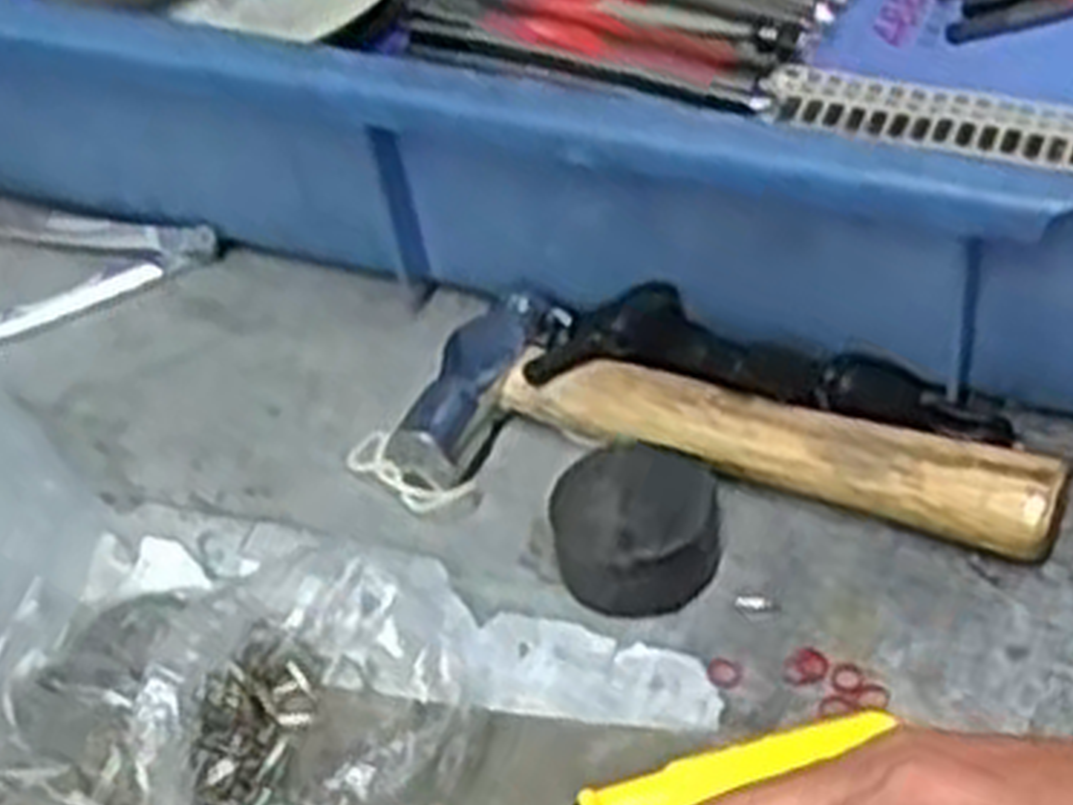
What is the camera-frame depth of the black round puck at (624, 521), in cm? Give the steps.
Opposite edges: (634, 443), (634, 621)
True size parallel to the image plane ≈ 4.1 cm
Size in the image = 621 - 443 = 178 px
Focal length ≈ 1760 px
Depth = focal length × true size / size in the image = 1760 × 4.1 / 178 = 40.5 cm
